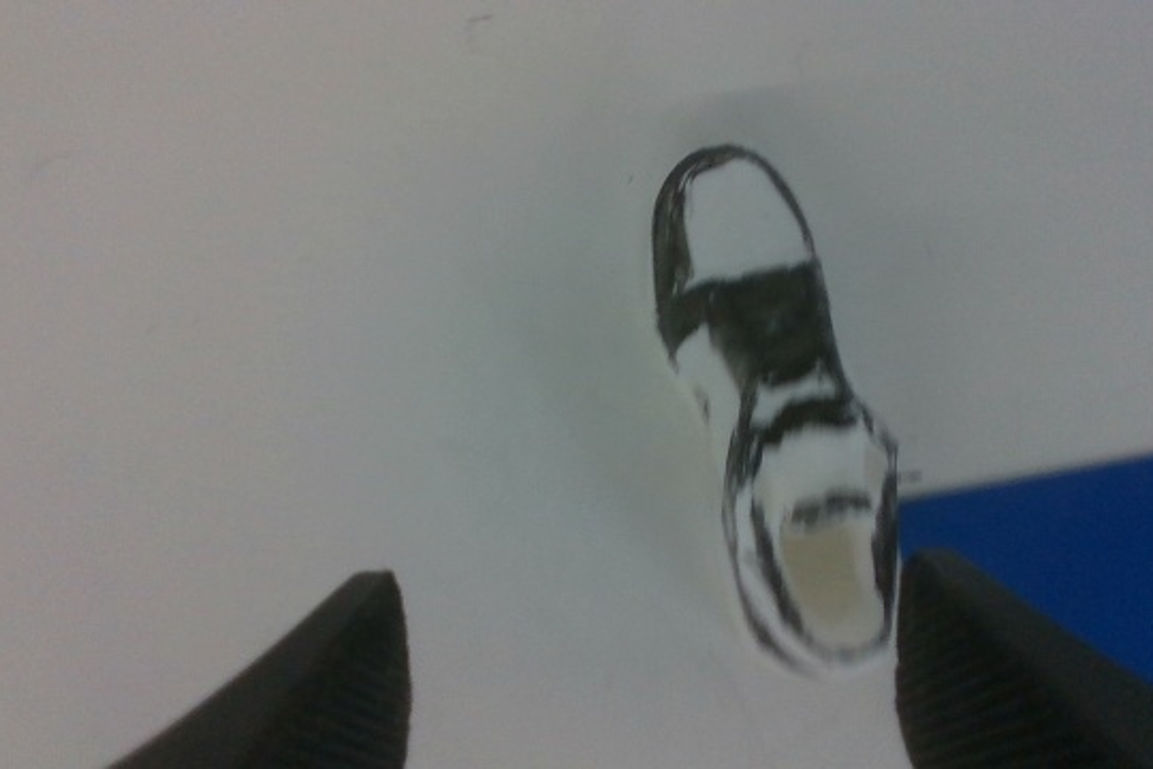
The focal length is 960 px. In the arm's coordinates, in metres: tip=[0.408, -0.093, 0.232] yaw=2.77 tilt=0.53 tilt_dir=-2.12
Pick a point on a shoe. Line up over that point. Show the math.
Shoe: at (803, 447)
Spot straight below the gripper: (594, 563)
Gap right in the picture ≈ 0.052 m
Gap up in the picture ≈ 0.029 m
Picture right, in the arm's axes = (cos(yaw), sin(yaw)) = (cos(2.77), sin(2.77)) = (-0.932, 0.363)
Picture up, in the arm's axes = (-sin(yaw), cos(yaw)) = (-0.363, -0.932)
Move = gap right × picture right + gap up × picture up = 0.052 × (-0.932, 0.363) + 0.029 × (-0.363, -0.932) = (-0.059, -0.008) m
New position = tip + move = (0.408, -0.093) + (-0.059, -0.008) = (0.349, -0.101) m
Length of the move = √((-0.059)² + (-0.008)²) = 0.060 m
Already lined up (within 0.02 m)? 0.060 ≥ 0.02, so no
